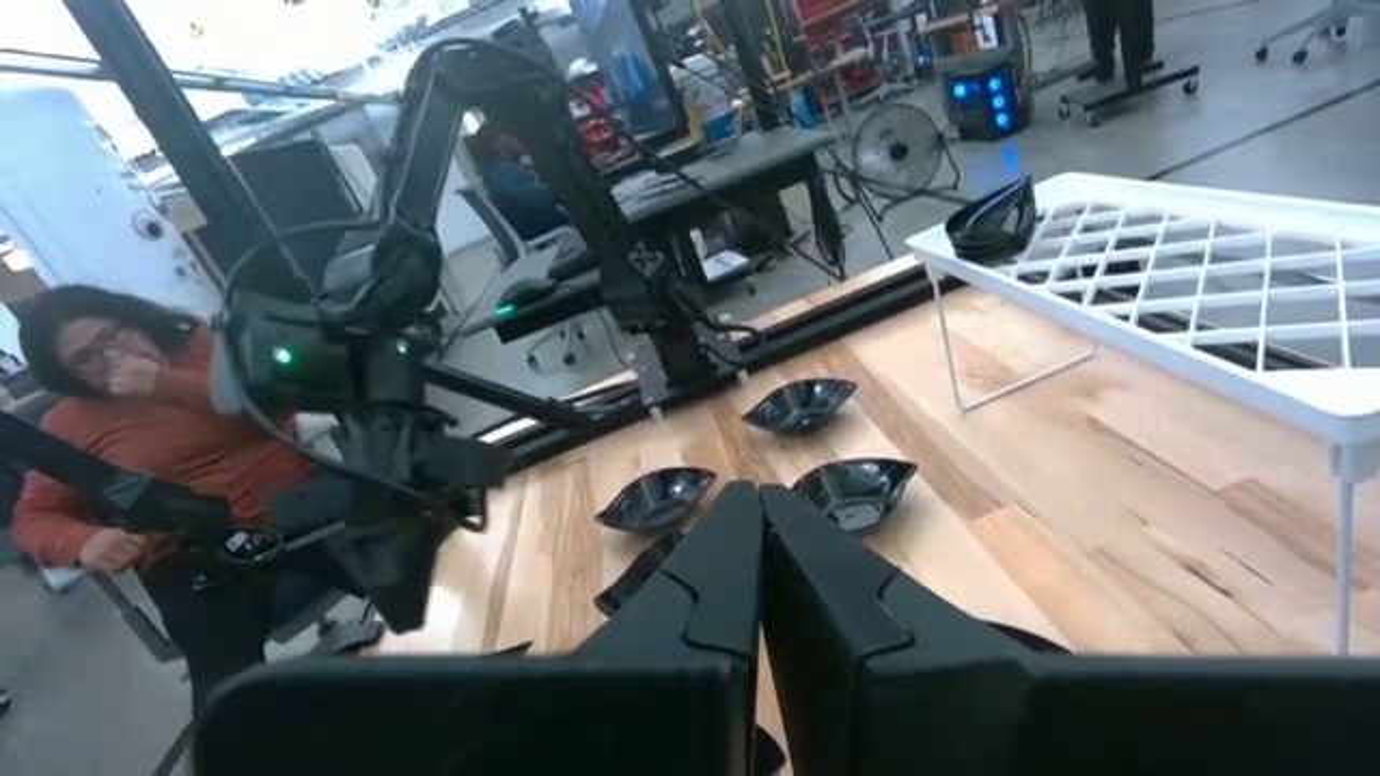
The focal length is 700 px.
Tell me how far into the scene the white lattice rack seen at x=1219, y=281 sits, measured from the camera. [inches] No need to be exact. Approx. 13 in
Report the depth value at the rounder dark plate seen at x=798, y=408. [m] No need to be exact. Approx. 0.67 m
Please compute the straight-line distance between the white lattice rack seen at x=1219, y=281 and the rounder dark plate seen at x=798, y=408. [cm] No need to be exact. Approx. 37 cm
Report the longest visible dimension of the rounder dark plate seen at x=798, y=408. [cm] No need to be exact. Approx. 10 cm
